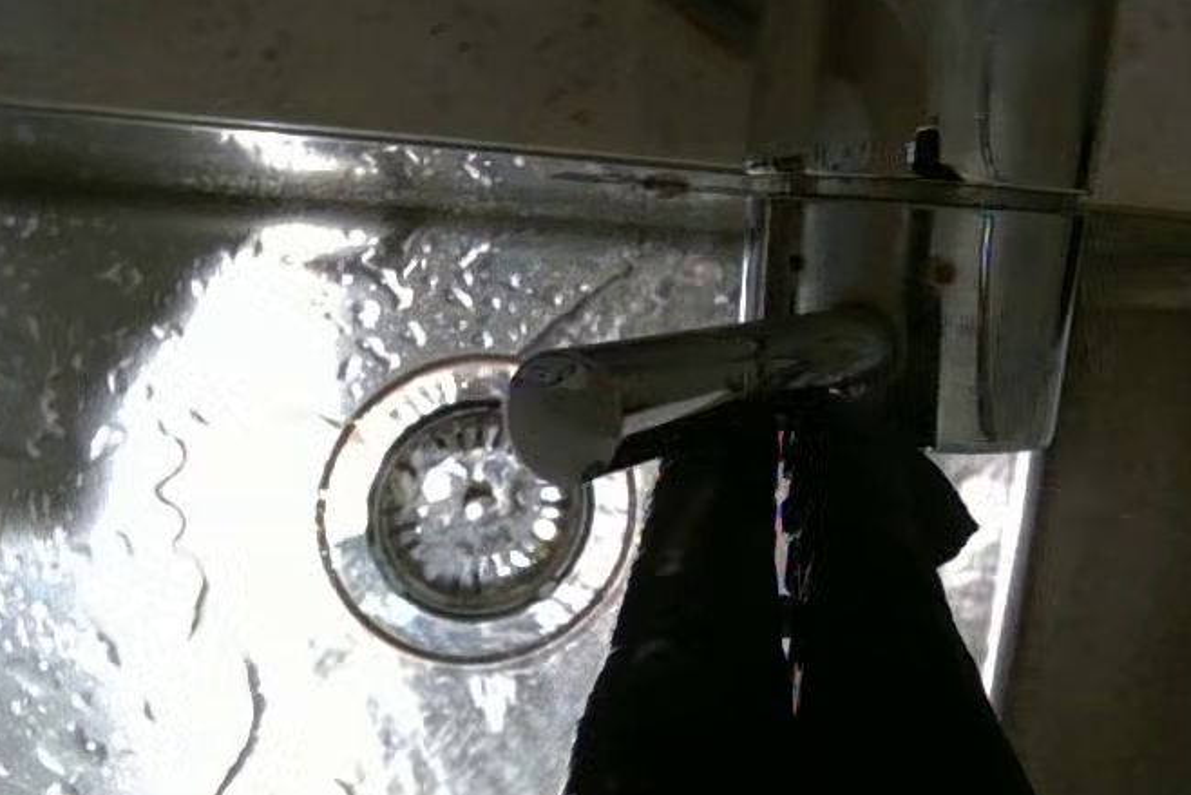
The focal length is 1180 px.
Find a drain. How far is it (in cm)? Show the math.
Position in the image: (475, 551)
Edge pixels: (357, 416), (574, 624)
Apparent size = √((574 − 357)² + (624 − 416)²) = 301 px
Actual size ≈ 11.3 cm
Depth = focal length × actual size / apparent size = 1180 × 11.3 / 301 = 44.3 cm
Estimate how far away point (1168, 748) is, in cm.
43.5
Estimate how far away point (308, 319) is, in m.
0.390
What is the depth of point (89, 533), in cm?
38.9
